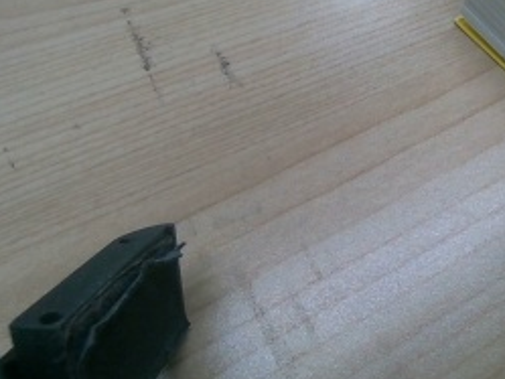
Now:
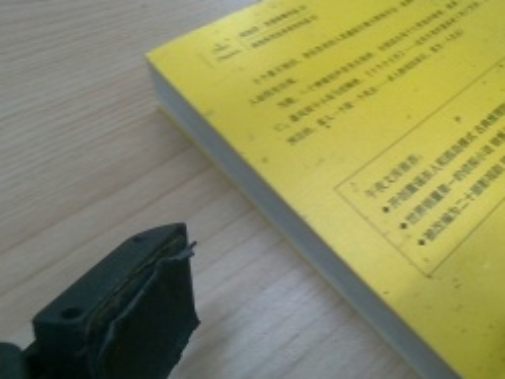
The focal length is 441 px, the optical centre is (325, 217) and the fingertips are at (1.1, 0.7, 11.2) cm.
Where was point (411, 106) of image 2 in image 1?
out of view
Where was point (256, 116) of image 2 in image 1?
out of view
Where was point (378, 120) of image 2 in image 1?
out of view
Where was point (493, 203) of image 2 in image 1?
out of view
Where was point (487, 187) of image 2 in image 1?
out of view
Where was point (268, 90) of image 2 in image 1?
out of view
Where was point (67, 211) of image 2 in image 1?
[380, 117]
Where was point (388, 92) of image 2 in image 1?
out of view
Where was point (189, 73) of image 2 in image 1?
out of view
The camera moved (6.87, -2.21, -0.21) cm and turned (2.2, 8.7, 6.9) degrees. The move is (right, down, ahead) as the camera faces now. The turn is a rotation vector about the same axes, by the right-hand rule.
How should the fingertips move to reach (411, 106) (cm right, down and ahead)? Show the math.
In image 1: out of view, so can't triangulate
Estimated depth ≈ 13.6 cm
Right of the camera = (x − centre x) × depth / focal length = (411 − 325) × 13.6 / 441 = 2.7 cm
Down from the camera = (y − centre y) × depth / focal length = (106 − 217) × 13.6 / 441 = -3.4 cm
Offset = (right, down, depth) − fingertips = (2.7, -3.4, 13.6) − (1.1, 0.7, 11.2) = (1.6, -4.1, 2.4) cm
Would the fingertips close on that exact spot? no
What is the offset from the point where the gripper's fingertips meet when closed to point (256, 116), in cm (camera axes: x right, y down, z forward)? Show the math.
In image 1: out of view, so can't triangulate
Estimated depth ≈ 12.4 cm
Right of the camera = (x − centre x) × depth / focal length = (256 − 325) × 12.4 / 441 = -1.9 cm
Down from the camera = (y − centre y) × depth / focal length = (116 − 217) × 12.4 / 441 = -2.8 cm
Offset = (right, down, depth) − fingertips = (-1.9, -2.8, 12.4) − (1.1, 0.7, 11.2) = (-3.0, -3.5, 1.2) cm
Would the fingertips close on that exact spot? no
